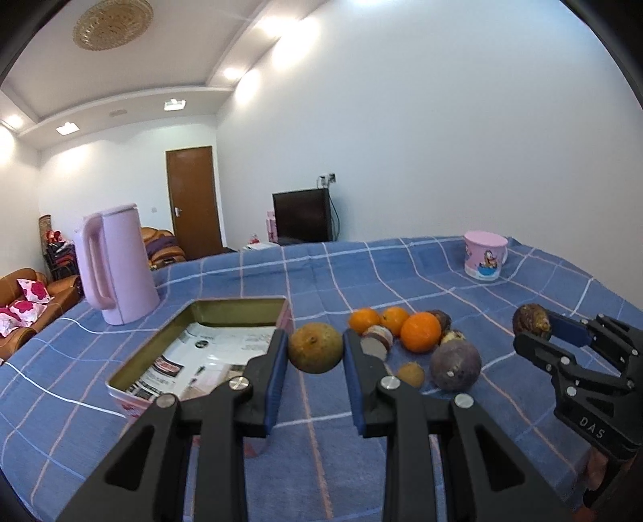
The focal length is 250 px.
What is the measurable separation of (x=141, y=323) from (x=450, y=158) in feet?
4.57

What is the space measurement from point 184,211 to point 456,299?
14.517 feet

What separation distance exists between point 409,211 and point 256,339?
129.7 cm

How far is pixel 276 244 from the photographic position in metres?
2.34

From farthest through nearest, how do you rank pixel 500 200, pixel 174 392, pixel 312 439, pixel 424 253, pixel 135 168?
pixel 135 168 → pixel 500 200 → pixel 424 253 → pixel 174 392 → pixel 312 439

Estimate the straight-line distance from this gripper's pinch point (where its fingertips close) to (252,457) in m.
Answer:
0.11

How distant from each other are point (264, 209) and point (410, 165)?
1.95 m

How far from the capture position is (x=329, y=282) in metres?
0.47

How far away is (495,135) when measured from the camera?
780mm

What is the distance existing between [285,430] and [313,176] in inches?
79.61

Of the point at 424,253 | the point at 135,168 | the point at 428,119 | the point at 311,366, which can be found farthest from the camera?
the point at 135,168

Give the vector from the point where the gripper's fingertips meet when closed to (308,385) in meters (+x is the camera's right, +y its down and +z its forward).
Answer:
(-0.006, 0.072, 0.091)

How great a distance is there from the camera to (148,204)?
334.8cm

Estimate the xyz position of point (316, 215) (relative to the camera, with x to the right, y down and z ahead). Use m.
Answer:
(0.011, -0.441, 1.810)

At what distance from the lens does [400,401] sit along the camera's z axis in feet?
0.22

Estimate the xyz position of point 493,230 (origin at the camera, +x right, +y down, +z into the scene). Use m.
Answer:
(0.866, -0.213, 0.946)

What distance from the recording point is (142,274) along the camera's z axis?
38.7 centimetres

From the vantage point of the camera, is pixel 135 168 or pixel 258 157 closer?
pixel 258 157

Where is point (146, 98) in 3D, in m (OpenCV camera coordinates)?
(-2.471, -2.579, 2.254)

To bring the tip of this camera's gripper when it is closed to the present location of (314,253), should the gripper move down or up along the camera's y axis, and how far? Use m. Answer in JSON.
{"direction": "up", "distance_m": 0.078}

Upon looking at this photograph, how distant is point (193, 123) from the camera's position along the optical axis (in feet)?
11.42

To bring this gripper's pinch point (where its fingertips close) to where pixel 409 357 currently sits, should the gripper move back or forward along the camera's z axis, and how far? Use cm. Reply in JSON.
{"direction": "forward", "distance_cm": 11.4}

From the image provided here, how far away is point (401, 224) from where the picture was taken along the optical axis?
4.619 ft

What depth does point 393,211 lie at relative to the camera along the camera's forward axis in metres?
1.43

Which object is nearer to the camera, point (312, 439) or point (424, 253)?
point (312, 439)

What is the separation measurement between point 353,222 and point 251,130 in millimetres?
2013

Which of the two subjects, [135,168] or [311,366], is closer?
[311,366]
